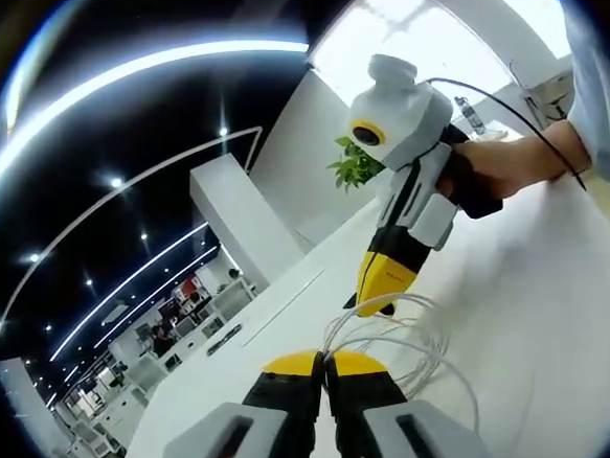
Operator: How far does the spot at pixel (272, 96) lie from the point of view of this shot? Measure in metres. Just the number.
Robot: 2.75
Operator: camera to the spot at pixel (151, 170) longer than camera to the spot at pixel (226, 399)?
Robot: yes
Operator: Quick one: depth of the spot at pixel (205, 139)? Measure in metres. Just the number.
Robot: 2.73
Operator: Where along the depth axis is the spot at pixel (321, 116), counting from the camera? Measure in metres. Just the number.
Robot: 2.56
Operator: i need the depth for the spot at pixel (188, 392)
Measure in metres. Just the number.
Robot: 0.36
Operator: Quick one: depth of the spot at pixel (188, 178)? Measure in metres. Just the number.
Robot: 3.30
